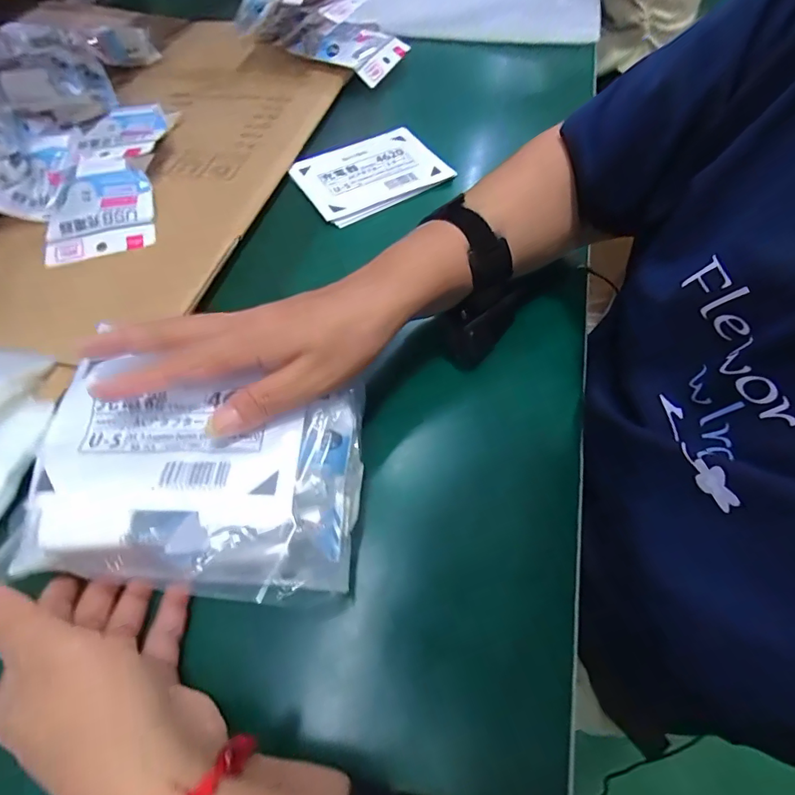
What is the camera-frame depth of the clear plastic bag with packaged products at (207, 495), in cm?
25.3
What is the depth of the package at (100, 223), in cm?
42.4
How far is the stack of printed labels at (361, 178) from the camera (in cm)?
48.1
